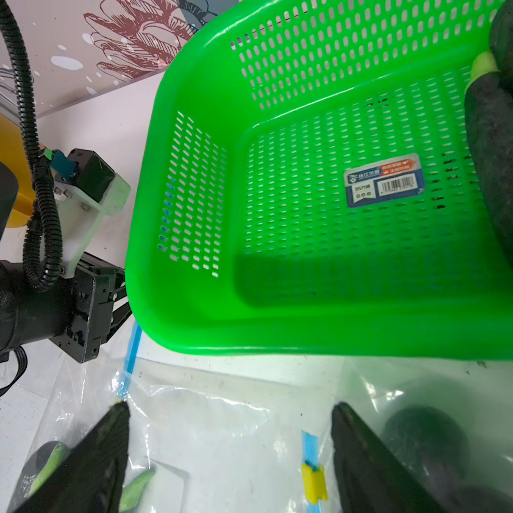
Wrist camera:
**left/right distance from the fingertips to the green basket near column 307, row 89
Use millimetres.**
right 72

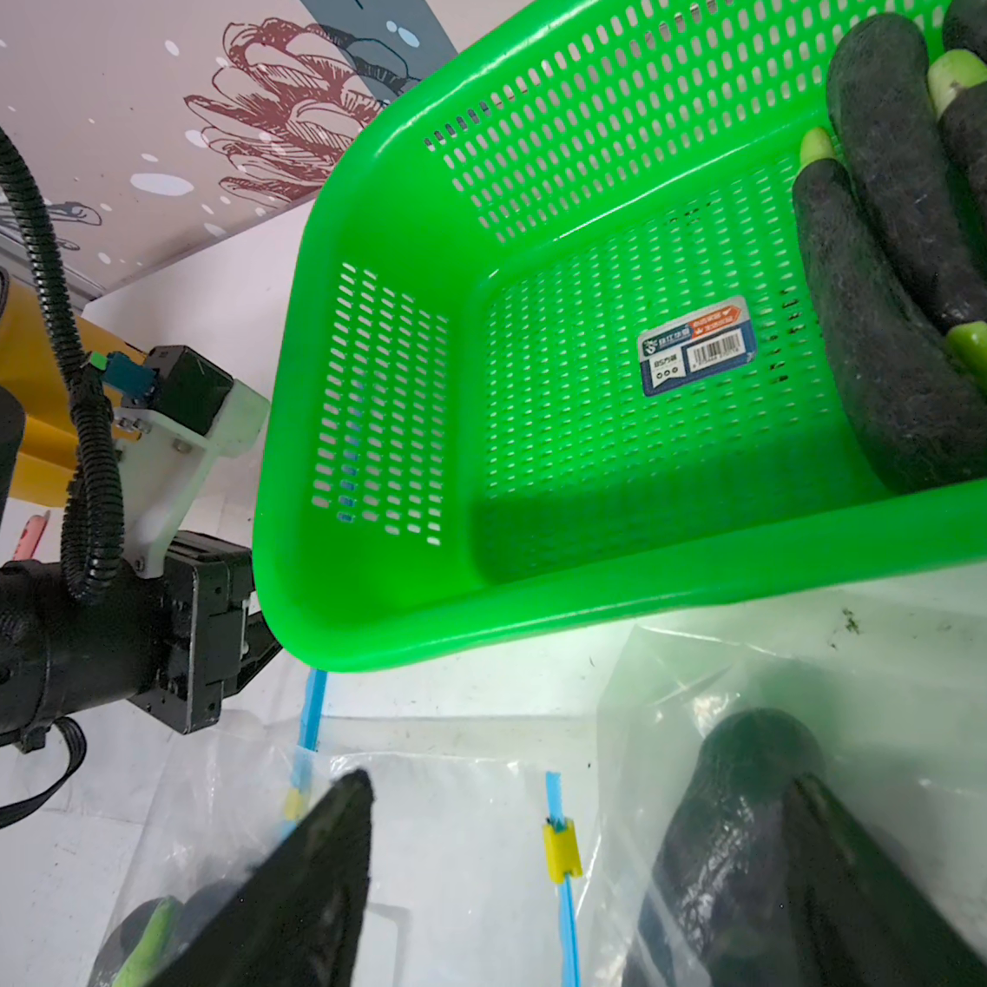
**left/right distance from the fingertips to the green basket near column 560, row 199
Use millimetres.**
left 12

